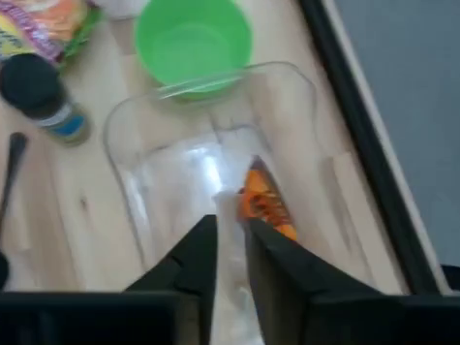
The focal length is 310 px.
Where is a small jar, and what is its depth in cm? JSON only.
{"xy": [30, 85], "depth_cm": 22.6}
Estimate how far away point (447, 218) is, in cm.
133.8
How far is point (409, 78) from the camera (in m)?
1.447
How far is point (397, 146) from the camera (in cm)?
137.7
